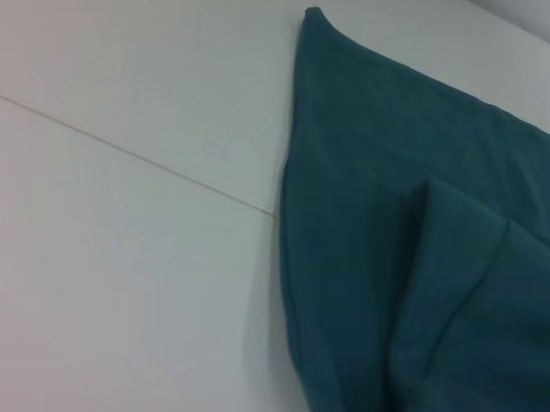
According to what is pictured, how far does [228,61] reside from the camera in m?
0.403

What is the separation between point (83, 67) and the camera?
329 mm

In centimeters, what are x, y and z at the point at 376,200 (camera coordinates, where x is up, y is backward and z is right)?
(0.3, -35.4, 5.9)

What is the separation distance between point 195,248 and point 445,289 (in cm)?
12.4

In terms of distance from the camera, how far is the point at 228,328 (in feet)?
0.803

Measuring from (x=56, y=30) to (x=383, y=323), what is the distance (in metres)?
0.239

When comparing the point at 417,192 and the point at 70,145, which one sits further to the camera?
the point at 417,192

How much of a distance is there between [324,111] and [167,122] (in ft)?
0.401

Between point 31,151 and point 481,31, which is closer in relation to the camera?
point 31,151

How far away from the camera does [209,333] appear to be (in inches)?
9.40

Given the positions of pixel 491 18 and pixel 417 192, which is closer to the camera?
pixel 417 192

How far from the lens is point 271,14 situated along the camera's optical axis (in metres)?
0.491

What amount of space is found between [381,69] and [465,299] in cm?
25.2

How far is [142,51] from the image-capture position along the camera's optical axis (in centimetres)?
36.7

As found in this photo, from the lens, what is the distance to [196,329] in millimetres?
237

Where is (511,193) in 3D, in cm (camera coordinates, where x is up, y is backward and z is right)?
(0.9, -43.5, 16.7)

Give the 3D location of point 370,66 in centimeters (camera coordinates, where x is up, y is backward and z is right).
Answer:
(11.3, -49.3, 7.7)

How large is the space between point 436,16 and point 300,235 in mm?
472

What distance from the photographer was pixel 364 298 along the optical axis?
288 millimetres

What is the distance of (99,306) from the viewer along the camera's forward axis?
225 millimetres

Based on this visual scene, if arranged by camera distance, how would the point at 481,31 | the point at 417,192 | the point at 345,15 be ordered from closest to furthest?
the point at 417,192 → the point at 345,15 → the point at 481,31

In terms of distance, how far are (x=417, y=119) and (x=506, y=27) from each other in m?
0.413

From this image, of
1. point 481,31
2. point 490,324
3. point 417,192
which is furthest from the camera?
point 481,31
